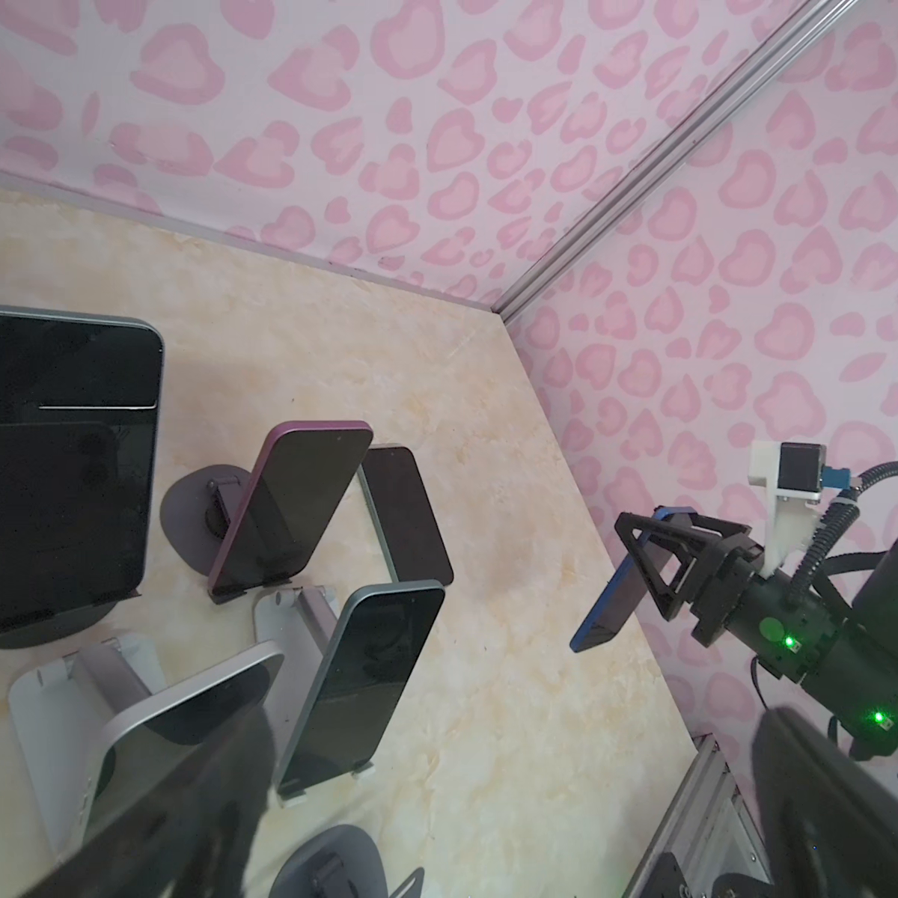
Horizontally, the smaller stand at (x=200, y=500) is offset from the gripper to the left.
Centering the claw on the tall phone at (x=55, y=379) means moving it 193 millimeters to the left and 17 millimeters up.
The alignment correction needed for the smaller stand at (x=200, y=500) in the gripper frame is 230 millimeters to the left and 113 millimeters down.
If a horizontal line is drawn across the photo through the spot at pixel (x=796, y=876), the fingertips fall above it.
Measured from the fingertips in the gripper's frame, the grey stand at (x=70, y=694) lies 237 millimeters to the left, 145 millimeters down and 129 millimeters forward.
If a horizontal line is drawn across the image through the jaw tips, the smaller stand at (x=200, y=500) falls above it.
